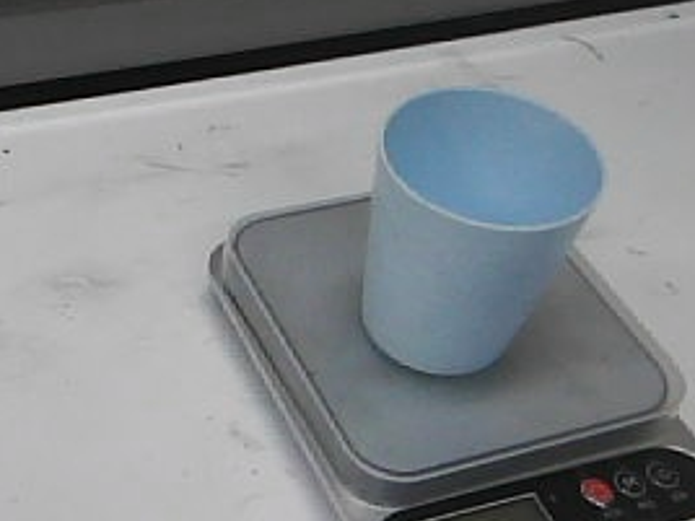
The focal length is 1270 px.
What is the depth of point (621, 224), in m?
0.604
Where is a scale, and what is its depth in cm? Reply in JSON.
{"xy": [530, 496], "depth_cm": 45.8}
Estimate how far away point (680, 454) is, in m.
0.480
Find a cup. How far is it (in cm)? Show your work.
Pixel: (488, 182)
Opposite edges: (394, 356), (522, 99)
Apparent size = √((522 − 394)² + (356 − 99)²) = 287 px
Physical size ≈ 10.0 cm
Depth = focal length × physical size ÷ apparent size = 1270 × 10.0 ÷ 287 = 44.3 cm
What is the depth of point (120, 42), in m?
0.622
